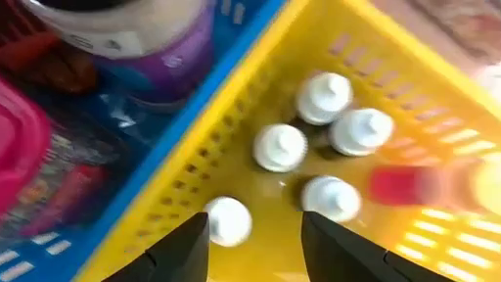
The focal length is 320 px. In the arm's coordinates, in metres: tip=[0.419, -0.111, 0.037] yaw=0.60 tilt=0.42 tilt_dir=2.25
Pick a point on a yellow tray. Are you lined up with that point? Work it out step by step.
Yellow tray: at (335, 35)
Spot straight below the gripper: (257, 219)
Error right in the picture ≈ 0.025 m
Error up in the picture ≈ 0.067 m
Picture right, in the arm's axes = (cos(yaw), sin(yaw)) = (cos(0.60), sin(0.60)) = (0.825, 0.565)
Picture up, in the arm's axes = (-sin(yaw), cos(yaw)) = (-0.565, 0.825)
Move = error right * picture right + error up * picture up = 0.025 * (0.825, 0.565) + 0.067 * (-0.565, 0.825) = (-0.017, 0.069) m
Target = tip + move = (0.419, -0.111) + (-0.017, 0.069) = (0.402, -0.042) m
Distance to move = sqrt((-0.017)^2 + 0.069^2) = 0.071 m
Lined up (within 0.02 m)? 0.071 >= 0.02, so no
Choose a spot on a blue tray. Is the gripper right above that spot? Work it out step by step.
Blue tray: at (36, 267)
Spot straight below the gripper: (257, 219)
Error right in the picture ≈ -0.078 m
Error up in the picture ≈ -0.015 m
Picture right, in the arm's axes = (cos(yaw), sin(yaw)) = (cos(0.60), sin(0.60)) = (0.825, 0.565)
Picture up, in the arm's axes = (-sin(yaw), cos(yaw)) = (-0.565, 0.825)
Move = error right * picture right + error up * picture up = -0.078 * (0.825, 0.565) + (-0.015) * (-0.565, 0.825) = (-0.056, -0.056) m
Target = tip + move = (0.419, -0.111) + (-0.056, -0.056) = (0.363, -0.167) m
Distance to move = sqrt((-0.056)^2 + (-0.056)^2) = 0.079 m
Lined up (within 0.02 m)? 0.079 >= 0.02, so no
